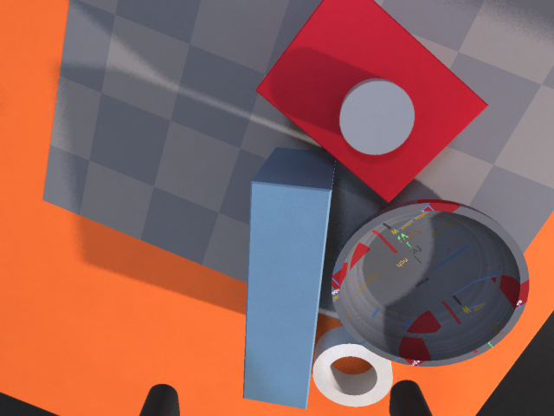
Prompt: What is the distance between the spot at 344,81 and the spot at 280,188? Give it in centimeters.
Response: 5.1 cm.

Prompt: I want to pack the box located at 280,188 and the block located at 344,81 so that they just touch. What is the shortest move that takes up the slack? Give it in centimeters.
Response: 1.1 cm.

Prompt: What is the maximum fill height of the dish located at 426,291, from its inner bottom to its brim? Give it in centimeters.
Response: 2.5 cm.

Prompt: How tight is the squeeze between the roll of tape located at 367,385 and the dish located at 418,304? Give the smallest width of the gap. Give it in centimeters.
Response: 0.6 cm.

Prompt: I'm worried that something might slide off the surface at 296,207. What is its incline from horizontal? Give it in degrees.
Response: 0 deg.

